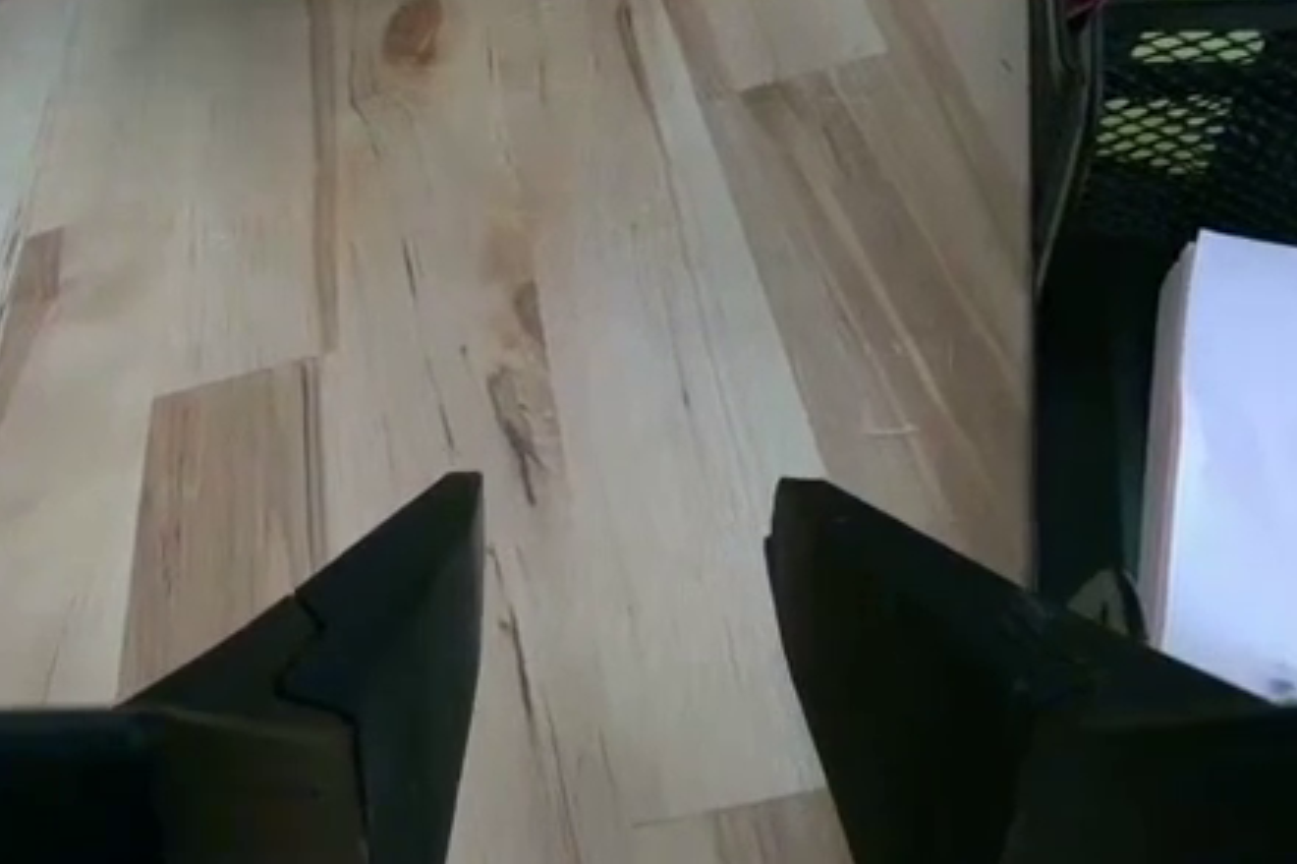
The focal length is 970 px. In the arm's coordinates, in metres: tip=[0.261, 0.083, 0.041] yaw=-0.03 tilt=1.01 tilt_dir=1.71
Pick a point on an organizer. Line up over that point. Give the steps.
Organizer: at (1254, 110)
Going straight down, the gripper lands at: (705, 664)
Error right in the image ≈ 0.090 m
Error up in the image ≈ 0.060 m
Image right, in the arm's axes = (cos(yaw), sin(yaw)) = (cos(-0.03), sin(-0.03)) = (1.000, -0.030)
Image up, in the arm's axes = (-sin(yaw), cos(yaw)) = (0.030, 1.000)
Move = error right × image right + error up × image up = 0.090 × (1.000, -0.030) + 0.060 × (0.030, 1.000) = (0.092, 0.057) m
Goal = tip + move = (0.261, 0.083) + (0.092, 0.057) = (0.353, 0.140) m
Length of the move = √(0.092² + 0.057²) = 0.108 m
Already lined up (within 0.02 m)? 0.108 ≥ 0.02, so no
